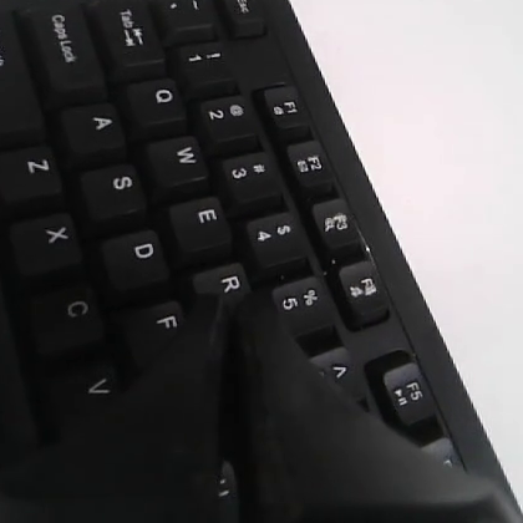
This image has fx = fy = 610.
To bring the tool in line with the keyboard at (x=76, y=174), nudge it left.
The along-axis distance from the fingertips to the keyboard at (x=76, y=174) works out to 5 cm.
